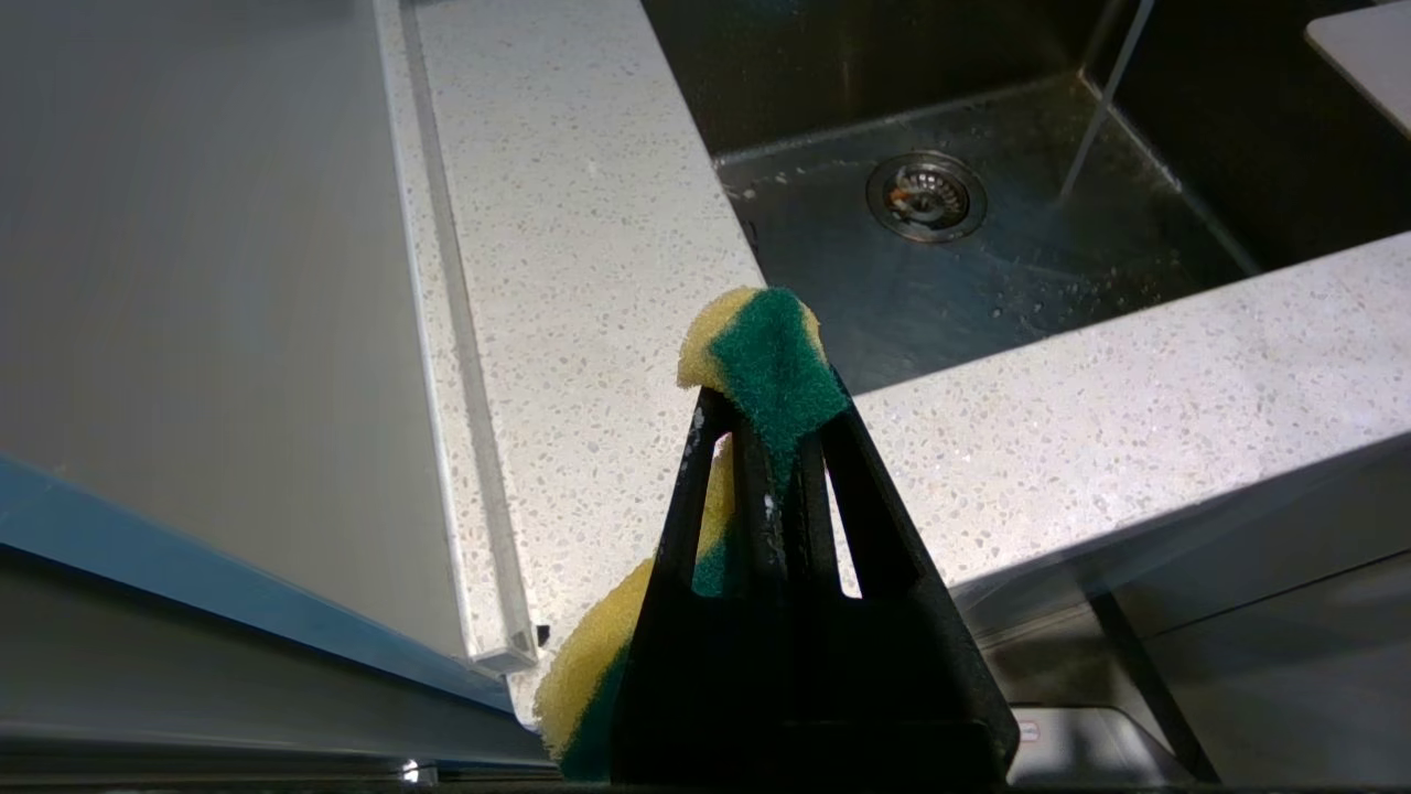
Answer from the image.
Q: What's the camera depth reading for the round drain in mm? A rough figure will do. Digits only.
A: 688
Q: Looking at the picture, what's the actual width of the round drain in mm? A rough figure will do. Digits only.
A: 114
